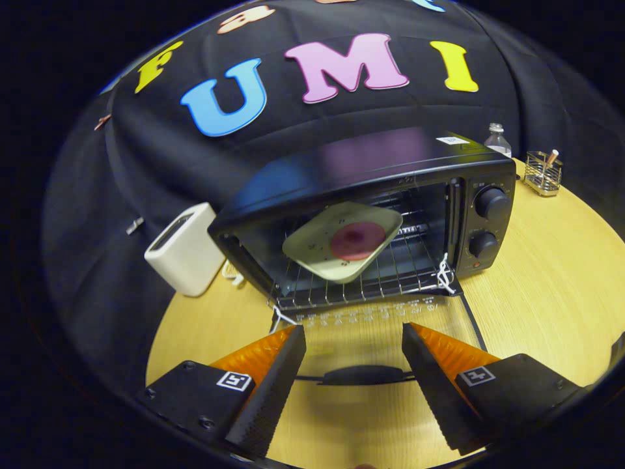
At what distance from the camera does the white two-slot toaster appear?

40.9 centimetres.

how far is point (267,251) from the black toaster oven at (383,176) in real life

18.1 centimetres.

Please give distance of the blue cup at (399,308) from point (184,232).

Not found.

Identify the one closer to the camera: point (273,242) or the pale square plate.

The pale square plate.

